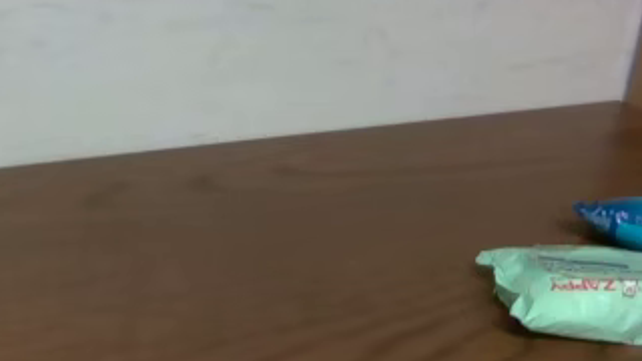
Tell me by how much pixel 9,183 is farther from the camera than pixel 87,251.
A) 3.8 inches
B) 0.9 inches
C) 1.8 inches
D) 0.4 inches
A
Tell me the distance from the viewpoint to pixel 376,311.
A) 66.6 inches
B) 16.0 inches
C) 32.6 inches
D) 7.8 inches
B
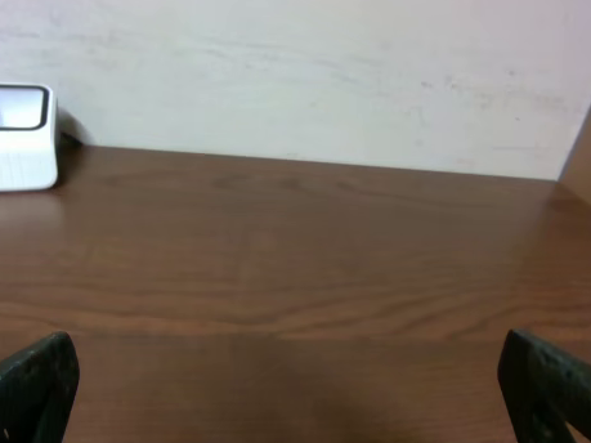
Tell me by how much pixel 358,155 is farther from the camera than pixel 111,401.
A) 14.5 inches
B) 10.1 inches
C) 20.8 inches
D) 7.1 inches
A
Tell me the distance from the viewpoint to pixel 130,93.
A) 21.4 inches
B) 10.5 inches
A
